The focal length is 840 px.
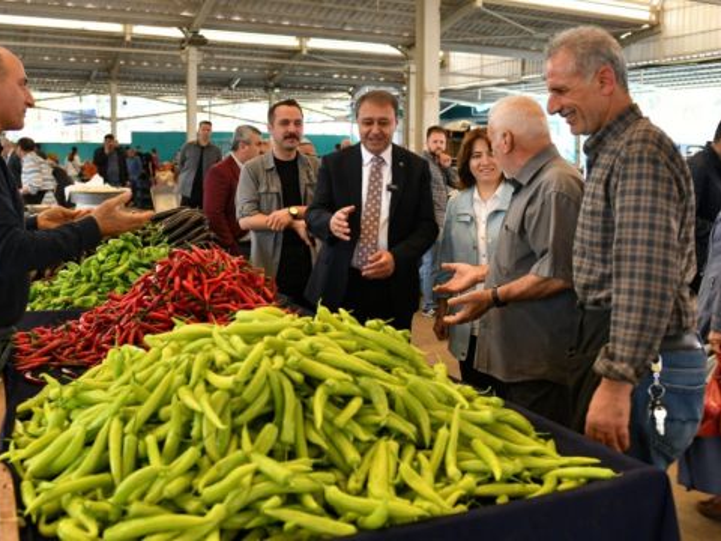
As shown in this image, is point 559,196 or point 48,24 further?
point 48,24

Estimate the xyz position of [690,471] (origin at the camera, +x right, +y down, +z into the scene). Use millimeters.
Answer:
(1462, 889, 3694)

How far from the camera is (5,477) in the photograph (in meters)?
1.89

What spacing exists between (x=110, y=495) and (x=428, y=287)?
7397 mm

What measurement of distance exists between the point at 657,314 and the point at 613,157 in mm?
444

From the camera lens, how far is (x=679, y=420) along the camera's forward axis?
8.06ft

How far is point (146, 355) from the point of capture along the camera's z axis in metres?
2.07

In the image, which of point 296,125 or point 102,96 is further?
point 102,96

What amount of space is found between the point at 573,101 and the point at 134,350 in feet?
4.50

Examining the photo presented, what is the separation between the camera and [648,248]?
2126mm

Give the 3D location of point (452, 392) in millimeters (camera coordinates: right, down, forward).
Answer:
(221, 292, 1995)

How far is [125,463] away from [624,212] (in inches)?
53.6

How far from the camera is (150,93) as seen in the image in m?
29.9

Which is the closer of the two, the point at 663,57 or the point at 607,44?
the point at 607,44

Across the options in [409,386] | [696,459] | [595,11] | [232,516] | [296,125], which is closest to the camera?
[232,516]

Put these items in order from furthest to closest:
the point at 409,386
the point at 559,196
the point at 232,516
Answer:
the point at 559,196, the point at 409,386, the point at 232,516

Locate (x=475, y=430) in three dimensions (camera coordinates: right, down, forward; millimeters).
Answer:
(256, 356, 1860)

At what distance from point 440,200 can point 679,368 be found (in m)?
4.02

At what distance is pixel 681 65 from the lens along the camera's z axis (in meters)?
17.9

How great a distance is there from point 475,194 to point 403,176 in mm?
895

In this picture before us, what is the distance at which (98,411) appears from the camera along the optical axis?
1870 millimetres

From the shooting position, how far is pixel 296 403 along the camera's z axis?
171 centimetres

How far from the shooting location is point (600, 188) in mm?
2303
